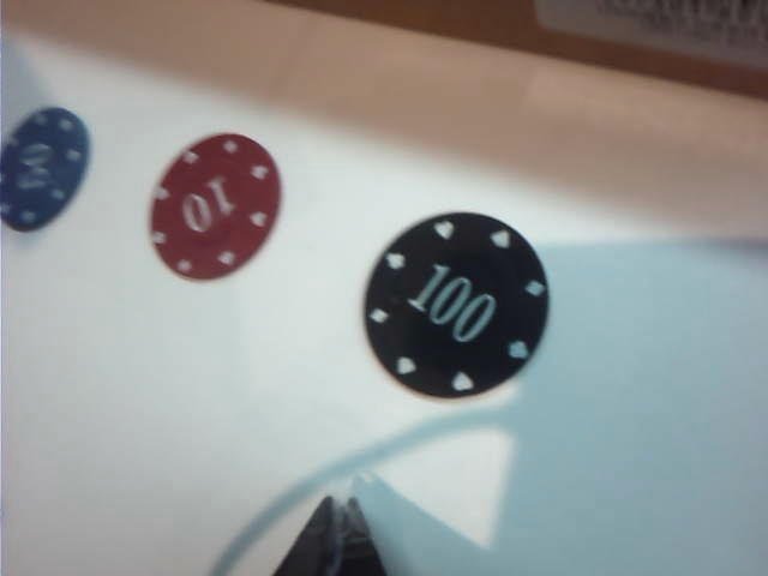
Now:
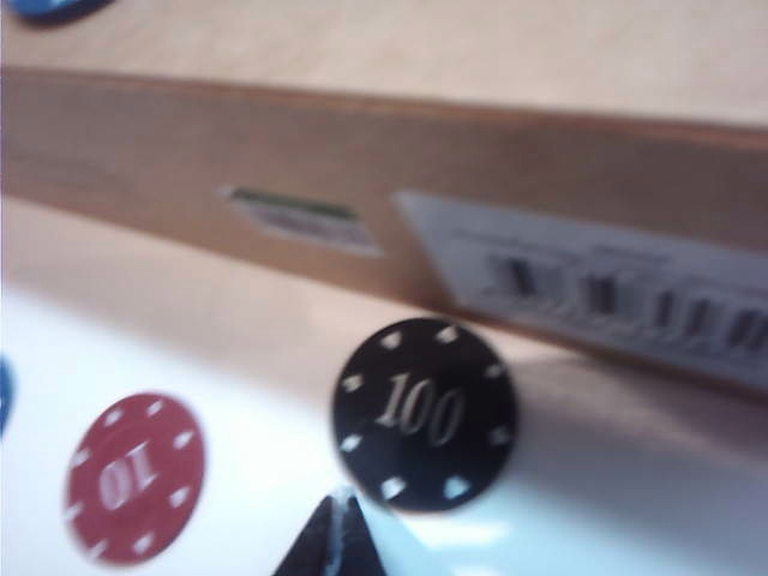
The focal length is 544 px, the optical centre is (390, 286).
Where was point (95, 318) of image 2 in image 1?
[164, 71]
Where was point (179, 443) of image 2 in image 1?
[257, 176]
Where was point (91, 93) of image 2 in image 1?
out of view
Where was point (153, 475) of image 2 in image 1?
[233, 204]
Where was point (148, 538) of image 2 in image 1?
[232, 253]
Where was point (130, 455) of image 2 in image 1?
[210, 187]
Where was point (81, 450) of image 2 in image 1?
[163, 186]
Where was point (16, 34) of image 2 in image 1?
out of view
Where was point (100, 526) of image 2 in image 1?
[184, 245]
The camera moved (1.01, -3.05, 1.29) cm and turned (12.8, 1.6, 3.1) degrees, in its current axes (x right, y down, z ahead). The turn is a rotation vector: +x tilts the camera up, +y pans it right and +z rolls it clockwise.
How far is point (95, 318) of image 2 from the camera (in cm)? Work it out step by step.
Same point in image 1: (164, 71)
Lens distortion: small
Corrected for the turn = (164, 71) rotated by (-12.8, -1.6, -3.1) degrees = (152, 212)
Parallax in y = 212 - 318 = -106 px
Pixels from centre = 212 - 286 = -74 px
Depth = (focal length * move down - pixels from centre * move ahead) / parallax = (544 * (-3.05) - (-74) * 1.29) / (-106) = (-1659.2 - (-95.46)) / (-106) = -1563.74 / (-106) = 14.8 cm
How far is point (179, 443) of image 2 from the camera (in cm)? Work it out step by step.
Same point in image 1: (257, 176)
Lens distortion: small
Corrected for the turn = (257, 176) rotated by (-12.8, -1.6, -3.1) degrees = (241, 306)
Parallax in y = 306 - 443 = -137 px
Pixels from centre = 306 - 286 = 20 px
Depth = (focal length * move down - pixels from centre * move ahead) / parallax = (544 * (-3.05) - 20 * 1.29) / (-137) = (-1659.2 - 25.8) / (-137) = -1685 / (-137) = 12.3 cm
